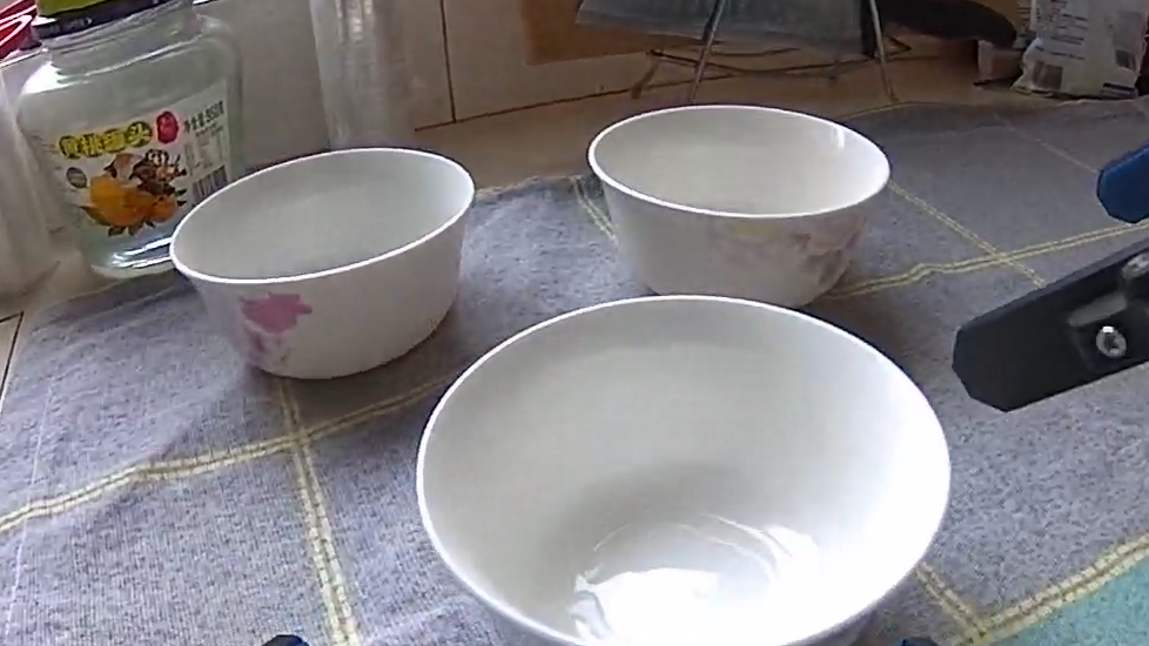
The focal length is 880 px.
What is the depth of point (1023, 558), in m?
0.223
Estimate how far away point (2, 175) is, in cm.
34.6
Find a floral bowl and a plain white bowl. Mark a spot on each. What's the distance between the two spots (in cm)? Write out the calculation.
Floral bowl: at (753, 176), depth ≈ 35.1 cm
Plain white bowl: at (681, 493), depth ≈ 23.2 cm
Gap in the image plane ≈ 13.0 cm
Depth gap = 35.1 − 23.2 = 11.9 cm
Straight-line distance = √(gap in the image plane² + depth gap²) = √(13.0² + 11.9²) = 17.6 cm
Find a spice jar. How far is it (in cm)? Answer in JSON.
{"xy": [127, 112], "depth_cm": 32.3}
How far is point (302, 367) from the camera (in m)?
0.276
